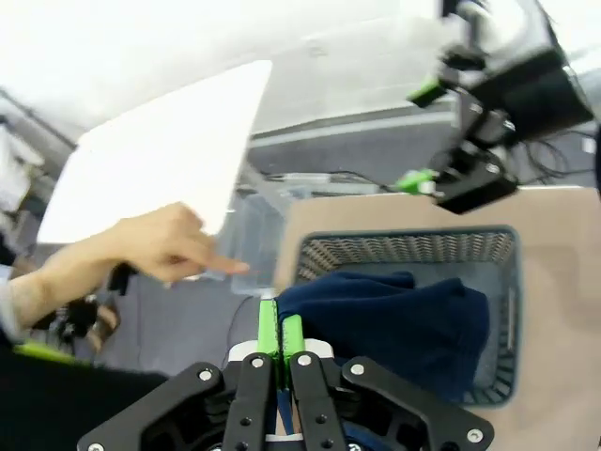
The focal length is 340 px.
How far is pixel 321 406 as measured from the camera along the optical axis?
8.4cm

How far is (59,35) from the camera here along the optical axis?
1.361 m

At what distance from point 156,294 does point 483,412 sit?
203.8cm

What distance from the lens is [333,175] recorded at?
5.852ft

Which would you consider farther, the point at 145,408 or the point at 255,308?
the point at 255,308

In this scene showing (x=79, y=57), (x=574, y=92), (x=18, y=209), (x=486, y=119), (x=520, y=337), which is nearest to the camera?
(x=574, y=92)

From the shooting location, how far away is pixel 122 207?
3.207ft

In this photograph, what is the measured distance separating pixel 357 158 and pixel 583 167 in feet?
3.904

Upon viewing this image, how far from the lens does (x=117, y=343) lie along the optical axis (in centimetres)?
202.5

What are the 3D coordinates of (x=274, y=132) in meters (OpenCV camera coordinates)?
(-0.161, -0.588, 2.065)

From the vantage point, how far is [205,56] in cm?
155.5

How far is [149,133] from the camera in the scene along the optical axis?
1.092m

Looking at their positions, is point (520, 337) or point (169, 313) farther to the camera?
point (169, 313)

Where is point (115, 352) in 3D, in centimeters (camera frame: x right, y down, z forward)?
(-127.2, 86.3, 199.7)

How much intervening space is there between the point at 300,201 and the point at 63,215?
1.113 metres

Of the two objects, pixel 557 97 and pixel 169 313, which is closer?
pixel 557 97

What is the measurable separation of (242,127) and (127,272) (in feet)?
6.007

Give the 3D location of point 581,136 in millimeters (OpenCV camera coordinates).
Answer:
(1393, -450, 1223)

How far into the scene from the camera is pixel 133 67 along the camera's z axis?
64.54 inches

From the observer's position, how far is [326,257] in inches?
21.32

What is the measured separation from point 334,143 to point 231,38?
0.808 metres

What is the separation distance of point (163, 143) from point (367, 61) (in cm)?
101.6

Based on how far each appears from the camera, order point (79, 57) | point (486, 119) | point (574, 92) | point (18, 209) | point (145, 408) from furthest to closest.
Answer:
point (18, 209) → point (79, 57) → point (486, 119) → point (574, 92) → point (145, 408)
